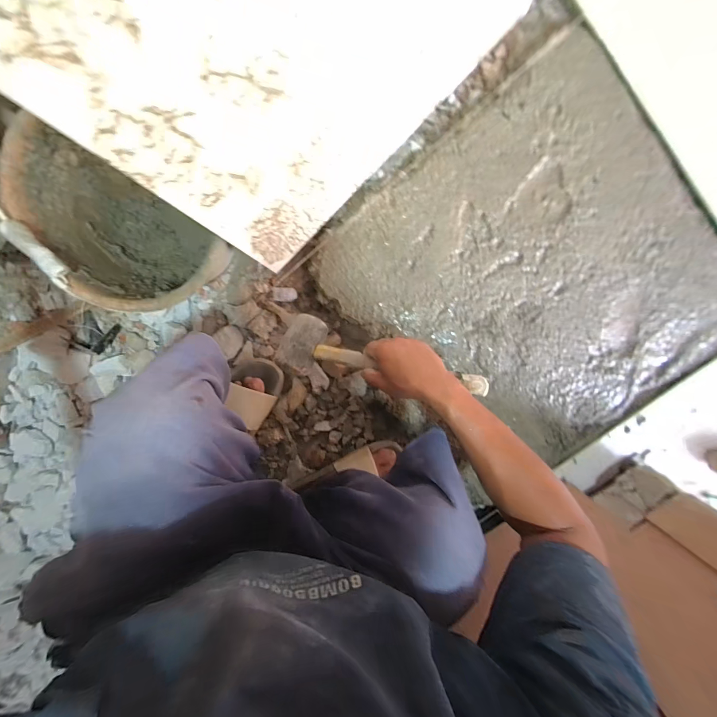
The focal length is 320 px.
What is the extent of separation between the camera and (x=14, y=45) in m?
0.157

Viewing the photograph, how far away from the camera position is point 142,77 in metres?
0.207

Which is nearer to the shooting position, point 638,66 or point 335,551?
point 335,551

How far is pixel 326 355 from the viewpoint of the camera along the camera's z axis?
1.587ft

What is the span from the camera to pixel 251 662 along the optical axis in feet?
0.579

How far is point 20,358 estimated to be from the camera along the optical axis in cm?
66.4

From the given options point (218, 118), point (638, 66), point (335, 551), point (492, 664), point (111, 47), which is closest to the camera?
point (111, 47)

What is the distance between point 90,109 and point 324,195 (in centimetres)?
33.8

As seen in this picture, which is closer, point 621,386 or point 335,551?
point 335,551

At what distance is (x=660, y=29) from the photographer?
1.915ft

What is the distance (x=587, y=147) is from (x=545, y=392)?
0.420m

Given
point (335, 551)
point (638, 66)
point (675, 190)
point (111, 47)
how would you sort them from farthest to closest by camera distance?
point (638, 66)
point (675, 190)
point (335, 551)
point (111, 47)

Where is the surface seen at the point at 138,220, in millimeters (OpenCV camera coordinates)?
(-402, -252, 579)

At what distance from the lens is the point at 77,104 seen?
7.56 inches

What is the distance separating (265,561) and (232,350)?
446mm

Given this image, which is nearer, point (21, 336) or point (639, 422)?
point (639, 422)

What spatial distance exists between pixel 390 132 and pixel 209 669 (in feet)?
2.194

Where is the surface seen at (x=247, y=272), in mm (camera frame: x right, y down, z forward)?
(-219, -169, 625)

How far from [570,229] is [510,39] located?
1.082ft

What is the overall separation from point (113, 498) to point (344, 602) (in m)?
0.209

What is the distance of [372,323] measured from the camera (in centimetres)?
58.5

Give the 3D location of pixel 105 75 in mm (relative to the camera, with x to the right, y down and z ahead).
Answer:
(-153, -171, 192)

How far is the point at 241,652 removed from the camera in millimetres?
178
